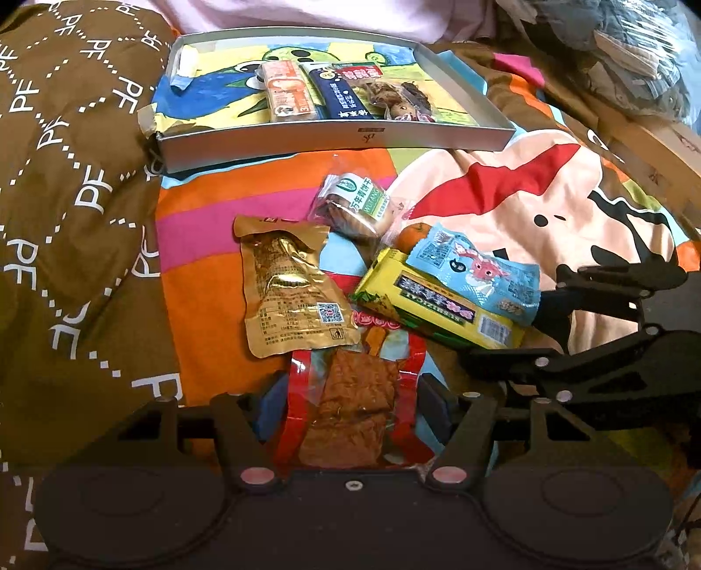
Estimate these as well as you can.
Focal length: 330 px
[request] Point to a gold foil packet, then give the depth in mm. Not visible? Then just say "None".
[reply] 286,288, 184 millimeters
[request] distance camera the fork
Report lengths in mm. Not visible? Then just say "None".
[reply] None
[request] Which is further off, the grey shallow box at pixel 333,140 or point 163,243? Not visible? Then just say "None".
[reply] The grey shallow box at pixel 333,140
[request] In terms of distance to the camera, which is greater: point 424,543 or point 271,31?
[reply] Point 271,31
[request] Locate the green label and estimate the distance from the camera (mm). Not visible? Then just say "None".
[reply] 358,205, 223 millimeters
[request] Is there a small orange in view? Answer yes or no.
[reply] Yes
